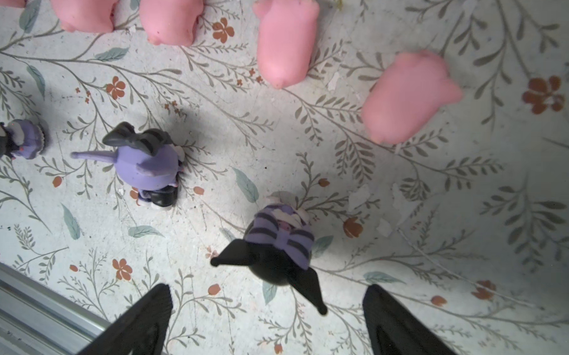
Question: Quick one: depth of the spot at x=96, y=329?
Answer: 17.4 centimetres

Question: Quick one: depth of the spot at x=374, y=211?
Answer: 13.6 centimetres

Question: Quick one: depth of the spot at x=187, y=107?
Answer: 14.0 centimetres

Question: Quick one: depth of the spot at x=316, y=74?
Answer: 13.0 centimetres

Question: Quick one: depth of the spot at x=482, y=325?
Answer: 13.8 centimetres

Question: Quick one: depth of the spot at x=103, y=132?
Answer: 15.0 centimetres

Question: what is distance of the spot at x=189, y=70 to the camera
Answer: 13.7 centimetres

